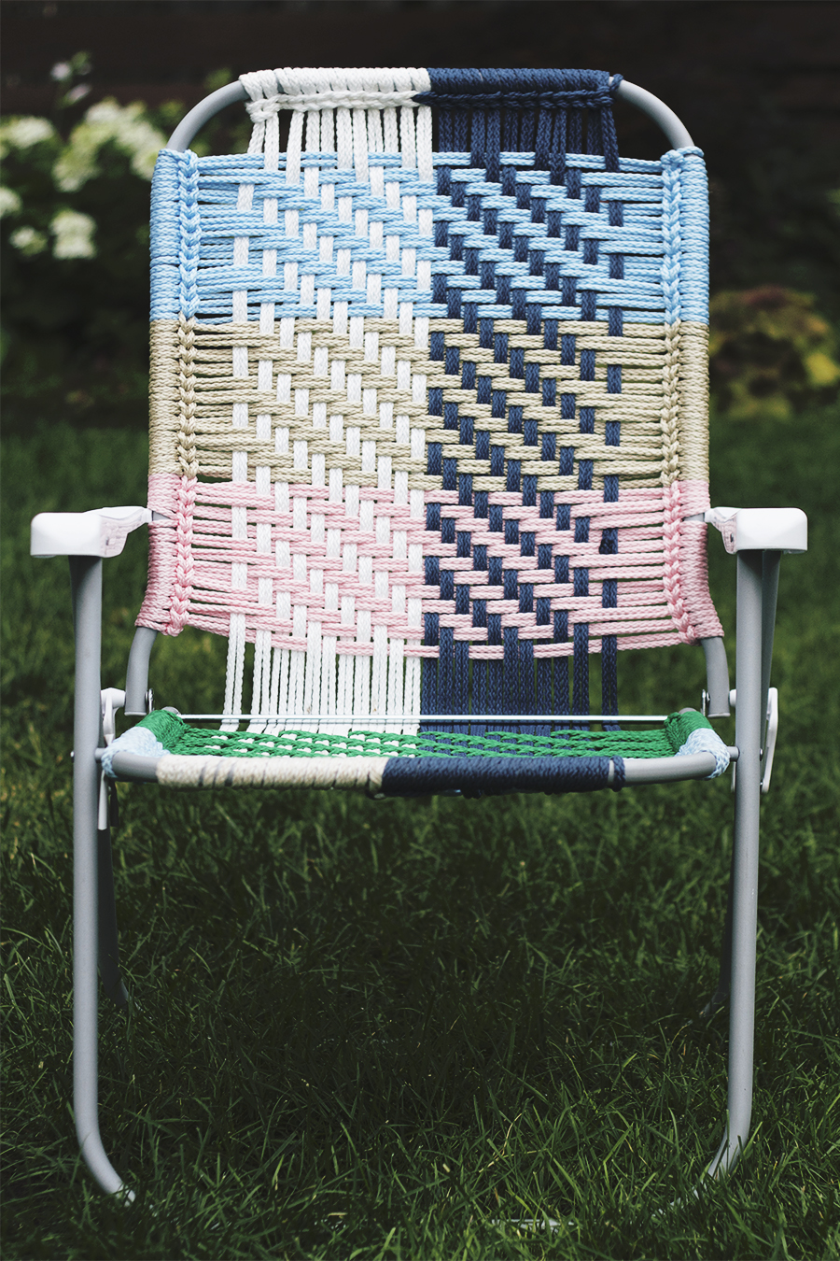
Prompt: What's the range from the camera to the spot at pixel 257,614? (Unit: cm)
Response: The camera is 173.1 centimetres from the spot at pixel 257,614.

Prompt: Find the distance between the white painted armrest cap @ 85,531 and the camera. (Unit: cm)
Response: The depth is 145.9 centimetres.

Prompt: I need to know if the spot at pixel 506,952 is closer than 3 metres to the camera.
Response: Yes

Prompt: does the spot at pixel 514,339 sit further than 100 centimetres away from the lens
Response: Yes

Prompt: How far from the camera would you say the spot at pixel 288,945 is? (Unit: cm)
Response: That's 183.8 centimetres.

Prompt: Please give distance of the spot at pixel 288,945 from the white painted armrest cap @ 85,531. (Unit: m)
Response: ~0.558 metres

